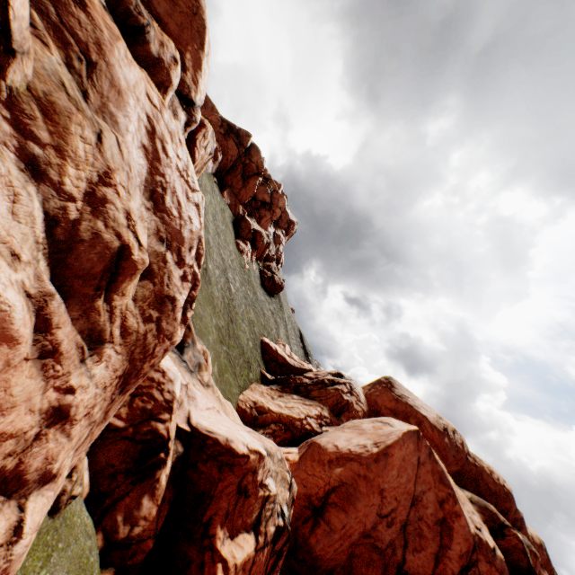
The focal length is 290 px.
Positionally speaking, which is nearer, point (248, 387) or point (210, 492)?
point (210, 492)

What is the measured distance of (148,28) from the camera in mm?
4352

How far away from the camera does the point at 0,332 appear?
6.94 feet

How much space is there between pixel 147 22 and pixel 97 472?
9.35 m

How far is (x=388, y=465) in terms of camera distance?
64.7ft

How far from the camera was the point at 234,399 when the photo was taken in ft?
99.1

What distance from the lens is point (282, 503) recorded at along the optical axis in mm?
12648

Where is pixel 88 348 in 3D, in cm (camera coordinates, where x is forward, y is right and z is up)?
(333, -230, -70)

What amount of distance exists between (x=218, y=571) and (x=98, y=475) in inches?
188

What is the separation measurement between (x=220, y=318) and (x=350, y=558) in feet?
79.9

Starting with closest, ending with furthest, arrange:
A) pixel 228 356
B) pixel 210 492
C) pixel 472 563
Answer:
pixel 210 492, pixel 472 563, pixel 228 356

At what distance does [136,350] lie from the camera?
13.4 feet

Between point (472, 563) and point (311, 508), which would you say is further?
point (472, 563)

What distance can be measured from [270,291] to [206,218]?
2801 centimetres

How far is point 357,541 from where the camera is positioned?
18719mm

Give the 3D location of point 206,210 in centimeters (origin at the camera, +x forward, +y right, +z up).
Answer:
(3878, -1097, 1036)

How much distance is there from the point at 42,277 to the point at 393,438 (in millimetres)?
23194

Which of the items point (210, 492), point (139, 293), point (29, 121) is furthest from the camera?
point (210, 492)

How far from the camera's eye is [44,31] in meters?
2.70

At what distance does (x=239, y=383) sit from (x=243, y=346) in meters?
6.05

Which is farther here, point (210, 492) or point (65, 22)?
point (210, 492)

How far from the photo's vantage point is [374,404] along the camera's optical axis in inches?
1404

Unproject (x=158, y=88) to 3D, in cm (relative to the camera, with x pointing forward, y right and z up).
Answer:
(503, -225, 348)
